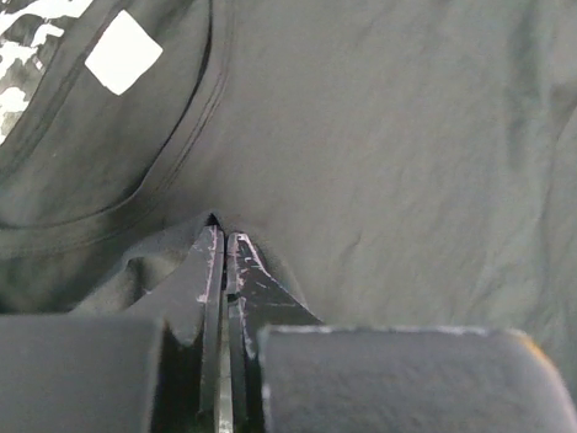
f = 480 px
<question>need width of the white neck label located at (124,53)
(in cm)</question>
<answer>3.3 centimeters</answer>
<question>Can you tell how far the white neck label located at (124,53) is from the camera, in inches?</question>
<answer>9.2 inches</answer>
